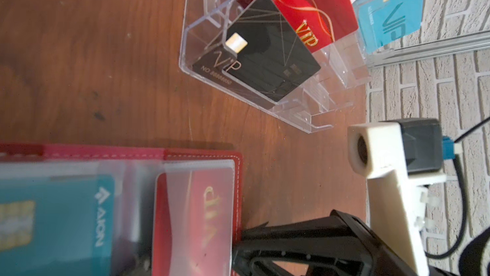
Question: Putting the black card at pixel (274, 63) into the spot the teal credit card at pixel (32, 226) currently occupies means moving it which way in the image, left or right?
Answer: Left

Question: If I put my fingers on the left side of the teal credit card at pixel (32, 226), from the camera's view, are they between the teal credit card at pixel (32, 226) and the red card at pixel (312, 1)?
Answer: No

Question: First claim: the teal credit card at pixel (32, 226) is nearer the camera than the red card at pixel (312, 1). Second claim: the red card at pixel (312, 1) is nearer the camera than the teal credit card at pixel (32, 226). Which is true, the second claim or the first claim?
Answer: The first claim

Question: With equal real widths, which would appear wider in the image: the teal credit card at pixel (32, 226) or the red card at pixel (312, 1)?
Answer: The teal credit card

